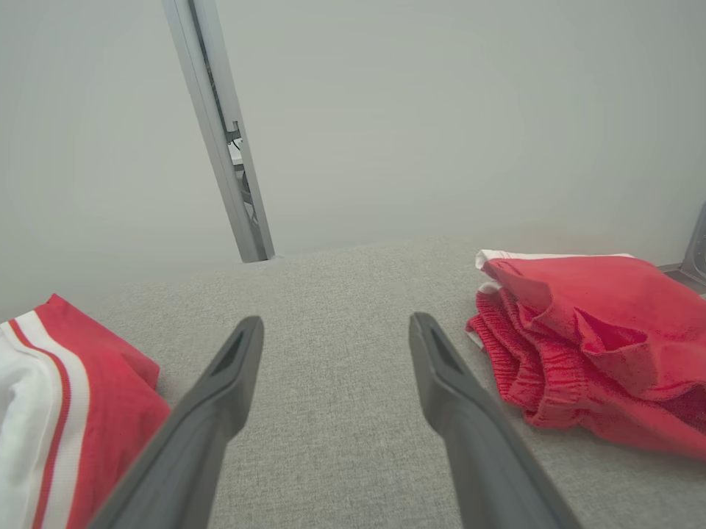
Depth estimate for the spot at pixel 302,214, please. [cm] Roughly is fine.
72 cm

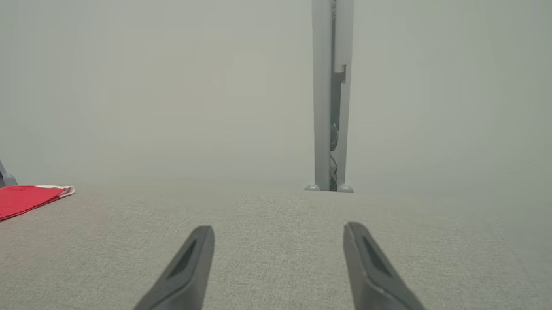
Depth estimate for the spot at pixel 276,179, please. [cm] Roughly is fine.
78 cm

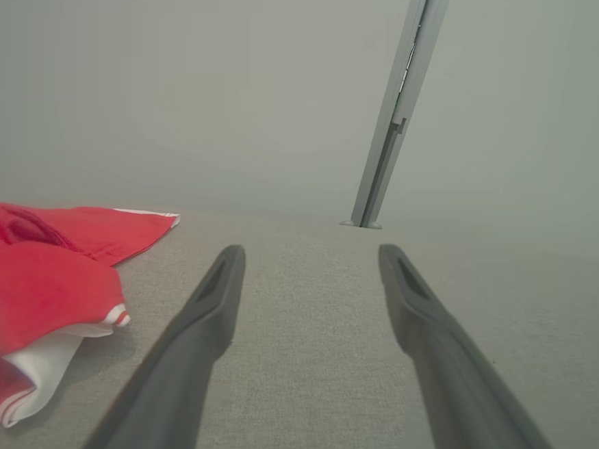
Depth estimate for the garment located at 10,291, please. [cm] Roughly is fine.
22 cm

